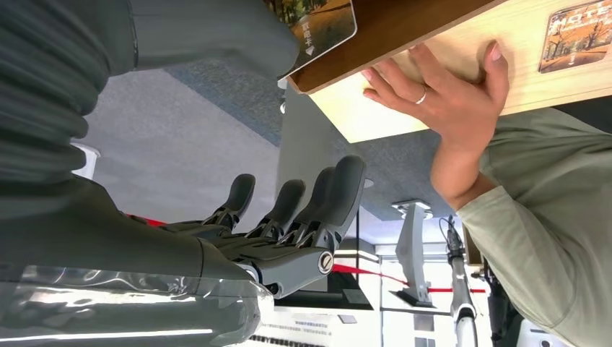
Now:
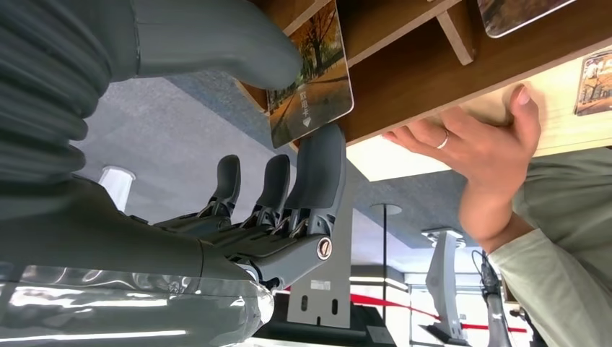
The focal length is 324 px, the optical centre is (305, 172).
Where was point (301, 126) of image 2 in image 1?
[304, 55]
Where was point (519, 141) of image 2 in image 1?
[490, 97]
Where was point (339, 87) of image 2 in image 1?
[342, 14]
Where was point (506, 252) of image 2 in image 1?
[472, 208]
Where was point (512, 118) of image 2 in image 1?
[484, 75]
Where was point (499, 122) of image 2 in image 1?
[472, 79]
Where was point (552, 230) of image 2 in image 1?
[512, 188]
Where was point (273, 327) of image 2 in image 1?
hidden
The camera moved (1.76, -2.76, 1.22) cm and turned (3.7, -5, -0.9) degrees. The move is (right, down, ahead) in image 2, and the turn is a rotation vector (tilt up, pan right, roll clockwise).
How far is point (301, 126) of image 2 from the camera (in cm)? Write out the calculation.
In image 1: (304, 55)
Lens distortion: small
With the camera's turn undone = (304, 55) rotated by (-3.7, 5, 0.9) degrees = (334, 78)
Shift in y = 78 - 126 = -48 px
Pixels from centre = 78 - 172 = -94 px
Depth = (focal length × move down - pixels from centre × move ahead) / shift = (324 × (-2.76) - (-94) × 1.22) / (-48) = (-894.24 - (-114.68)) / (-48) = -779.56 / (-48) = 16.2 cm
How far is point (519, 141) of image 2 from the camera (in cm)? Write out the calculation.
In image 1: (490, 97)
Lens distortion: small
With the camera's turn undone = (490, 97) rotated by (-3.7, 5, 0.9) degrees = (528, 118)
Shift in y = 118 - 141 = -23 px
Pixels from centre = 118 - 172 = -54 px
Depth = (focal length × move down - pixels from centre × move ahead) / shift = (324 × (-2.76) - (-54) × 1.22) / (-23) = (-894.24 - (-65.88)) / (-23) = -828.36 / (-23) = 36.0 cm
